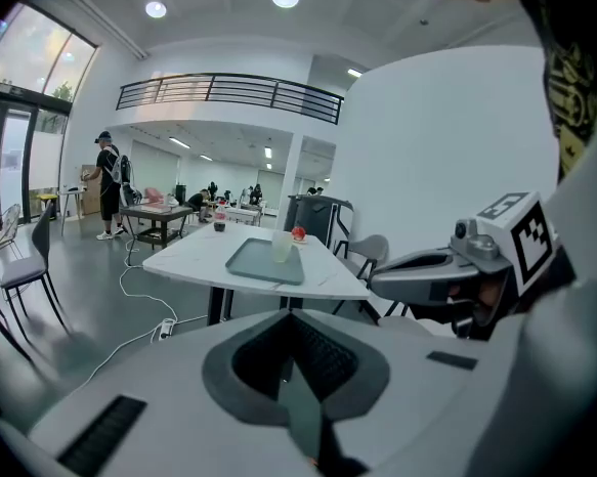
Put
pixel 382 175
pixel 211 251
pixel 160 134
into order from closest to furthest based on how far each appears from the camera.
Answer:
pixel 211 251
pixel 382 175
pixel 160 134

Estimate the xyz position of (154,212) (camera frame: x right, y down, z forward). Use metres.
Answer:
(-1.346, -0.237, 1.094)

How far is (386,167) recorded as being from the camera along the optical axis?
152.9cm

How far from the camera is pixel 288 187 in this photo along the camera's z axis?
3.190 metres

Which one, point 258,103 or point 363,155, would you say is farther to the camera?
point 258,103

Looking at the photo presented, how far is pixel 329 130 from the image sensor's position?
2941 mm

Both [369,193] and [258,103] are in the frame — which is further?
[258,103]

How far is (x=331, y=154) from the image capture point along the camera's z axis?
384.6cm

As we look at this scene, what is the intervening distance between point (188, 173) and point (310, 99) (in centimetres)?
500.0

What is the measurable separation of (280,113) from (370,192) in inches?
104.31

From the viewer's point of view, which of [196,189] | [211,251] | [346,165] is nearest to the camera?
[211,251]

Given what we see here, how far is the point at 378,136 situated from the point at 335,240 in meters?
1.471

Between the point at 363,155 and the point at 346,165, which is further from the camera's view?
the point at 346,165

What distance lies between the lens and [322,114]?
2961 millimetres

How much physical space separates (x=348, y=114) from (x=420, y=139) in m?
2.160

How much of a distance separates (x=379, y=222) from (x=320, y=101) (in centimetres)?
326.2

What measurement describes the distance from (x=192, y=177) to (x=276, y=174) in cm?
334.7

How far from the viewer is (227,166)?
16.840 feet

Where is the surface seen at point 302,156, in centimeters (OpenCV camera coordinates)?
(15.1, -256.0, 443.9)

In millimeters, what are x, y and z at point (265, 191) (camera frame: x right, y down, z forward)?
(-1230, -1768, 5597)

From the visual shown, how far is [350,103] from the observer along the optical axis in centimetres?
244.5

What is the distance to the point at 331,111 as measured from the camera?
296.0 cm

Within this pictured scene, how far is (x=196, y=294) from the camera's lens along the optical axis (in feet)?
4.045
